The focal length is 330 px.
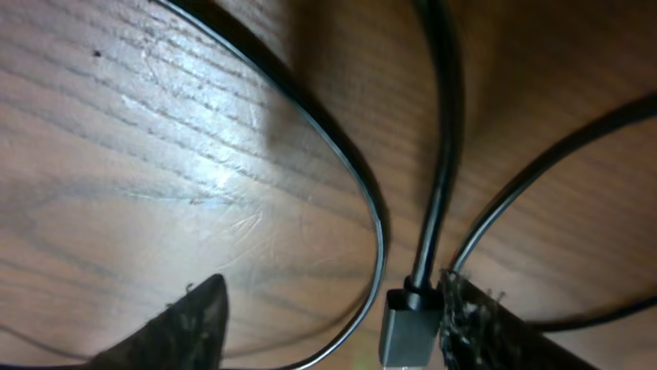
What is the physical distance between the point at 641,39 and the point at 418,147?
0.224 feet

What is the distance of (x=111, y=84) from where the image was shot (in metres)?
0.10

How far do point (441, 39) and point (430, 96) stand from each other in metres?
0.02

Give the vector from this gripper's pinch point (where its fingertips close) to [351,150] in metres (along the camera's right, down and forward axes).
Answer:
(0.009, -0.046, 0.020)

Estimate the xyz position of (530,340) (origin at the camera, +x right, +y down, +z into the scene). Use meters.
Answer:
(0.039, 0.030, 0.062)

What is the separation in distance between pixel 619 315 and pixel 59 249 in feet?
0.93

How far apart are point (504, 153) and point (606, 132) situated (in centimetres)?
3.3

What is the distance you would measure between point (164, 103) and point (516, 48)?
0.11 metres

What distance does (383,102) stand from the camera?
0.342 ft

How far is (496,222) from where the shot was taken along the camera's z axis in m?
0.14

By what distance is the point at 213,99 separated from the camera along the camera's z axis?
0.10 metres

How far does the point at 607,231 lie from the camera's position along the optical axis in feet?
0.47

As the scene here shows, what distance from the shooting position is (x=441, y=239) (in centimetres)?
14.3

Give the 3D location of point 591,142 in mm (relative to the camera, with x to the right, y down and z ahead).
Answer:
(93, -14, 115)

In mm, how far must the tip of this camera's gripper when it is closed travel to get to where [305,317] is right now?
91

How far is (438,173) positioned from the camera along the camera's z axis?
4.74 inches

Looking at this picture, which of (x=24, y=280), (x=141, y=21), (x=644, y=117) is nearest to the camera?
(x=141, y=21)

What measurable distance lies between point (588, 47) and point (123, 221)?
0.17 metres

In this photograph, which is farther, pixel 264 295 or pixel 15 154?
pixel 264 295

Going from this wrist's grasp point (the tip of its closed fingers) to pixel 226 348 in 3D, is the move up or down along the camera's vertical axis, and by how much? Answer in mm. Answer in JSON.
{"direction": "down", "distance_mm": 62}

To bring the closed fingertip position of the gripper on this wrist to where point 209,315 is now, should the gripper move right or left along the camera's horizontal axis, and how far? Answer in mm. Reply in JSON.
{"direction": "left", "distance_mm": 27}

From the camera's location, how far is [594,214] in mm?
137

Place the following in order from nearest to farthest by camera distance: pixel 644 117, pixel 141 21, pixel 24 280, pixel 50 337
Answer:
pixel 141 21
pixel 644 117
pixel 24 280
pixel 50 337

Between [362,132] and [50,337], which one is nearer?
[362,132]

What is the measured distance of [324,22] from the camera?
0.296ft

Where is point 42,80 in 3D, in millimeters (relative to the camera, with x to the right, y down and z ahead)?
(-83, -30, 97)

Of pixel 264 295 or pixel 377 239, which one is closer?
pixel 377 239
